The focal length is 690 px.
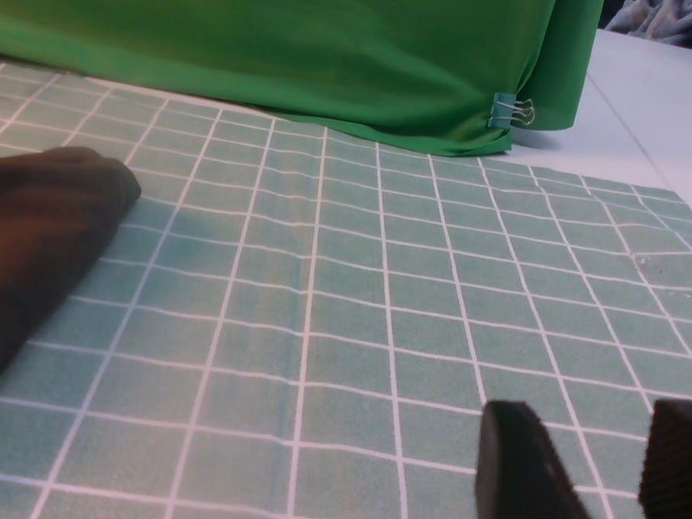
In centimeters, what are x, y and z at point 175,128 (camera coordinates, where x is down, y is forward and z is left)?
(-11.0, 57.9, 14.2)

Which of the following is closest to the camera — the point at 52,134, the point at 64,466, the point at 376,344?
the point at 64,466

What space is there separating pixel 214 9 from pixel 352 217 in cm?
25.2

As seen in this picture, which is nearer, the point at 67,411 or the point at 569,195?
the point at 67,411

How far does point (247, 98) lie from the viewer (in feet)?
2.12

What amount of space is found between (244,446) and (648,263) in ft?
1.17

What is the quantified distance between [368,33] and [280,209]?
222 mm

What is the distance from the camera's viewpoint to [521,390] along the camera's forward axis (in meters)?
0.37

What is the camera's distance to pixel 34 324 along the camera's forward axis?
33.8cm

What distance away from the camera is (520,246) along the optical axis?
50.8 cm

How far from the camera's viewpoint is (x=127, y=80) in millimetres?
643

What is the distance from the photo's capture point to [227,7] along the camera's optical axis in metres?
0.61

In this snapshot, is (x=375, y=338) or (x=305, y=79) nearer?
(x=375, y=338)

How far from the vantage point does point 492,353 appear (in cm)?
39.5

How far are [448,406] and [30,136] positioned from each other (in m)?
0.37

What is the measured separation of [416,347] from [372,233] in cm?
12.2

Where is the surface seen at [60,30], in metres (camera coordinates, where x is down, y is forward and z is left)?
(-0.209, 0.637, 0.261)

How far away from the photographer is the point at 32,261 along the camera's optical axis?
0.35m

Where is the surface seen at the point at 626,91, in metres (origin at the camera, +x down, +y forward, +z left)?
(-0.220, 0.914, -0.367)

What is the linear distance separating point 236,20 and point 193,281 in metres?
0.31

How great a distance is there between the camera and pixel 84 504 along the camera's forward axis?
272 millimetres

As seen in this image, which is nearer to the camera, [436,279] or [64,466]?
[64,466]

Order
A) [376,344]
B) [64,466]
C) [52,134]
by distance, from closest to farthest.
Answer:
[64,466] < [376,344] < [52,134]
